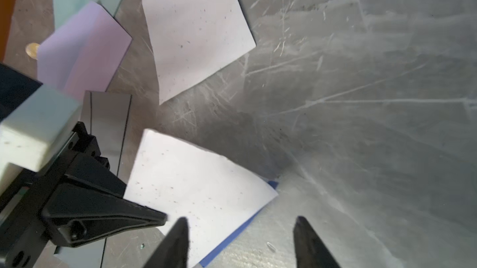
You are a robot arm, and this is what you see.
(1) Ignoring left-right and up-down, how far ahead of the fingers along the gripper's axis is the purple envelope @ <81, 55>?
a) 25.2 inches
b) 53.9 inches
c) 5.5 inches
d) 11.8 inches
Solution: d
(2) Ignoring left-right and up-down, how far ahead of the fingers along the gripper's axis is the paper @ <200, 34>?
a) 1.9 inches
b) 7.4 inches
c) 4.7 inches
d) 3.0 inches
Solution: b
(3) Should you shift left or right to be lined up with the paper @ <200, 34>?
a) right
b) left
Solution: b
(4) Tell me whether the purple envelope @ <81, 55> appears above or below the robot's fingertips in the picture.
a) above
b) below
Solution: a
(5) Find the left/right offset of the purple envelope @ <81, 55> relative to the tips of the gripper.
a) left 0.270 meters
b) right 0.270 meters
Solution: a
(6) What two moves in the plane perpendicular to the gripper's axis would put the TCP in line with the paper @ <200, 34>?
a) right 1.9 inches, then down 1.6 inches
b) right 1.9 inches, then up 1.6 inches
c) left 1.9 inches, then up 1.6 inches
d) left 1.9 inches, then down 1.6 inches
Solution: c
